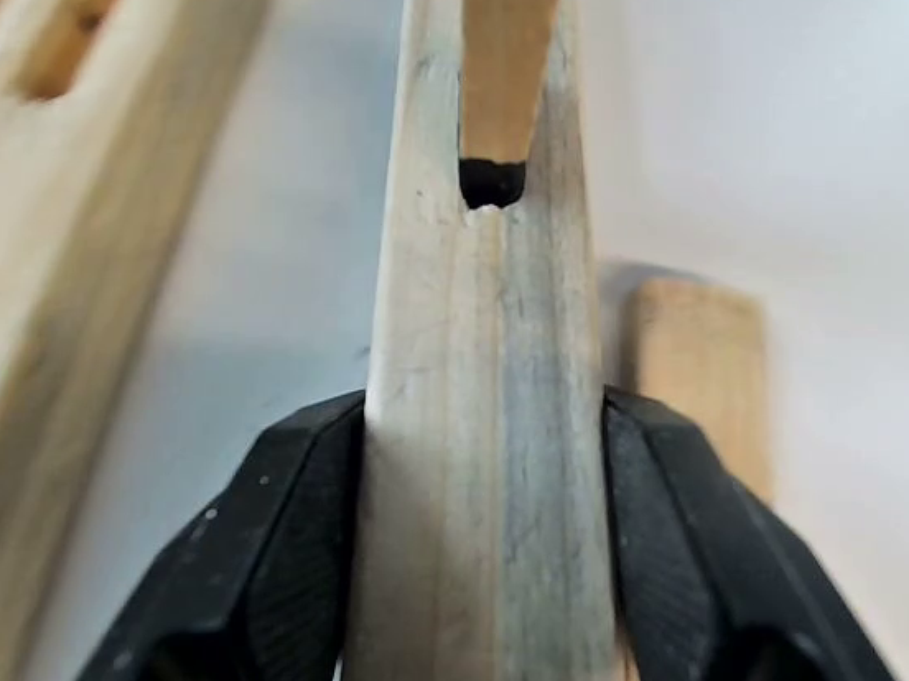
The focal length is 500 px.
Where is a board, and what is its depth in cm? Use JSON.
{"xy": [481, 616], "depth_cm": 7.4}
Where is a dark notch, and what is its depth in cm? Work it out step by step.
Location: (488, 183)
Edge pixels: (460, 183), (524, 183)
Size in the image = 524 − 460 = 64 px
Real size ≈ 1.2 cm
Distance from the camera = focal length × real size ÷ size in the image = 500 × 1.2 ÷ 64 = 9.4 cm
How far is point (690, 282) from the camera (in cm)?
12.1
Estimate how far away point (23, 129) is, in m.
0.098
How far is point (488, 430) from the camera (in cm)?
8.3
